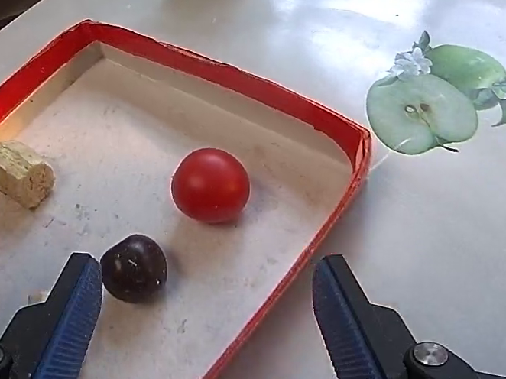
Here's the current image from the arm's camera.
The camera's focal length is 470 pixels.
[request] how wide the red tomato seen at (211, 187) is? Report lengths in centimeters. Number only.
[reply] 3.2
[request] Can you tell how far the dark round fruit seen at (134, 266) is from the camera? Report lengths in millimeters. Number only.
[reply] 178
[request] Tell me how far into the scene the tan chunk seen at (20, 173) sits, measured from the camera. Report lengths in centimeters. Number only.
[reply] 22.3
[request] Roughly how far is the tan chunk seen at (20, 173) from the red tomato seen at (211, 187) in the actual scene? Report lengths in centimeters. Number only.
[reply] 10.1
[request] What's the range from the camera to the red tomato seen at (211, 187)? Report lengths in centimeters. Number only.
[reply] 19.1
